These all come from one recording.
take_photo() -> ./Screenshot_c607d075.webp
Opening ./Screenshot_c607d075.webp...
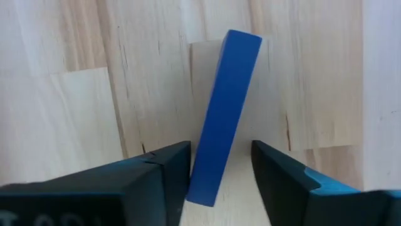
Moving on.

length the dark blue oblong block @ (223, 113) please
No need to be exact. Somewhere around 8 centimeters.
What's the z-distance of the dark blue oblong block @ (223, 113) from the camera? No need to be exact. That's 9 centimeters.
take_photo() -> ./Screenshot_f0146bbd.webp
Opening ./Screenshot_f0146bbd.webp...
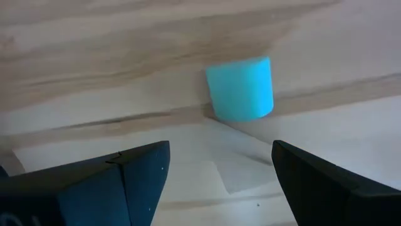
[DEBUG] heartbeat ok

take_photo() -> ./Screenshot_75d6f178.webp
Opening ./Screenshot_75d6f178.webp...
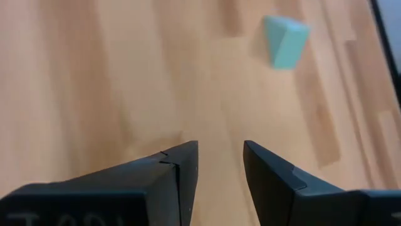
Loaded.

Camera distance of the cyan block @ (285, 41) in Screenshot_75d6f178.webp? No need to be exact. Estimated at 20 centimeters.
